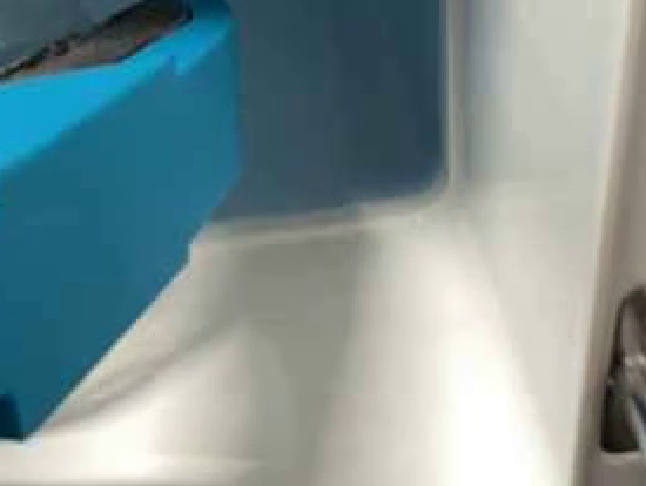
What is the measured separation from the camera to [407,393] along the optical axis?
0.191 metres

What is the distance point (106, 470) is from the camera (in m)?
0.185

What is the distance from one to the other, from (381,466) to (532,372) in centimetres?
3.1

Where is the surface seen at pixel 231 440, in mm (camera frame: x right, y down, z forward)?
(-16, 35, 187)

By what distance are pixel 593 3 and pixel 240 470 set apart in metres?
0.104

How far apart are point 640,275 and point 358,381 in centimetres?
7.3

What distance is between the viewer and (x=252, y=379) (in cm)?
19.8

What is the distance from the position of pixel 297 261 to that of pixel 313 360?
0.090 feet

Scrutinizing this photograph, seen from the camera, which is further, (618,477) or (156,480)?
(156,480)

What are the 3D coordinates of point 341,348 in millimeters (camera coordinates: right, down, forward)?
(4, 21, 201)

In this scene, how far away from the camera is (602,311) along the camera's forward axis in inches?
5.50

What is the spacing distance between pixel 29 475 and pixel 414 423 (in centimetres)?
6.8

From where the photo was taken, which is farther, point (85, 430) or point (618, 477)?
point (85, 430)

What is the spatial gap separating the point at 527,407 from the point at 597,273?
47 mm

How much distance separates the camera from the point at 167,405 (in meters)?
0.195

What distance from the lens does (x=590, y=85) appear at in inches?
4.93

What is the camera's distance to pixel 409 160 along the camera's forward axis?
0.752 ft

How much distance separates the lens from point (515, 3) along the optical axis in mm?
154

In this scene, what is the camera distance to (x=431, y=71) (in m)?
0.216

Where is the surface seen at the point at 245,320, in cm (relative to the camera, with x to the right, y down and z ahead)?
(-1.5, 1.6, 20.9)
